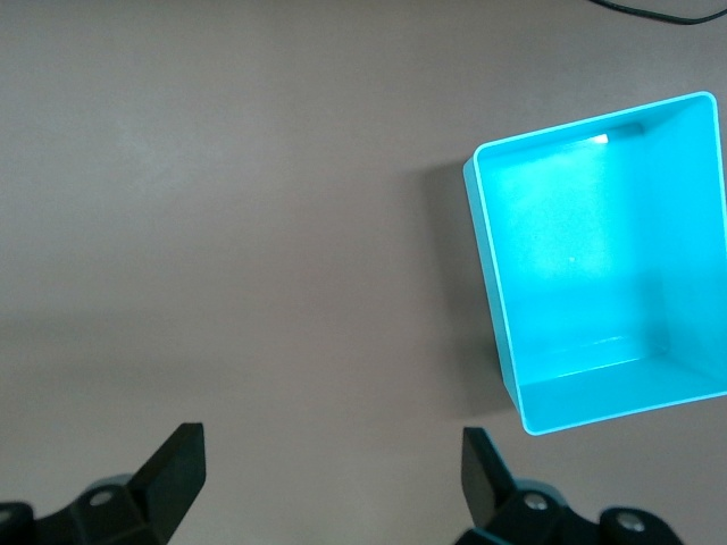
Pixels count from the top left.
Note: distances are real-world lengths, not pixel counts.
| point-to-point distance the spot at <437, 303>–the spot at <551, 276> | 0.15m |
| the spot at <382, 458> z-depth | 0.59m |
| the spot at <635, 311> distance from viewpoint | 0.56m |
| estimated depth of the spot at <551, 276> | 0.55m |
